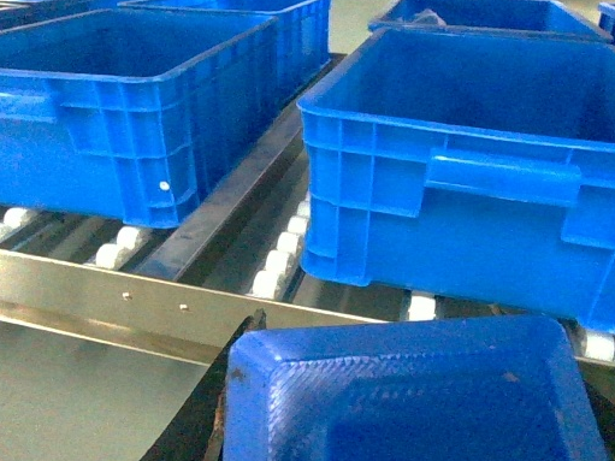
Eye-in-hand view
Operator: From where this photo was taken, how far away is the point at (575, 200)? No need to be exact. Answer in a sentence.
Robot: It's 325mm away.
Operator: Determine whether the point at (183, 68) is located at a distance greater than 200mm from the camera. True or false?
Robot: true
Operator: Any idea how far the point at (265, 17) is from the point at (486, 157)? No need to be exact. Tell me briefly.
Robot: Somewhere around 570mm.
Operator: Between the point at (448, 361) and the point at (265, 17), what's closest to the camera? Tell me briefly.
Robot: Closer: the point at (448, 361)
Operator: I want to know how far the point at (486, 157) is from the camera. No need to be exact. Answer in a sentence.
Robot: The camera is 340mm from the point at (486, 157).
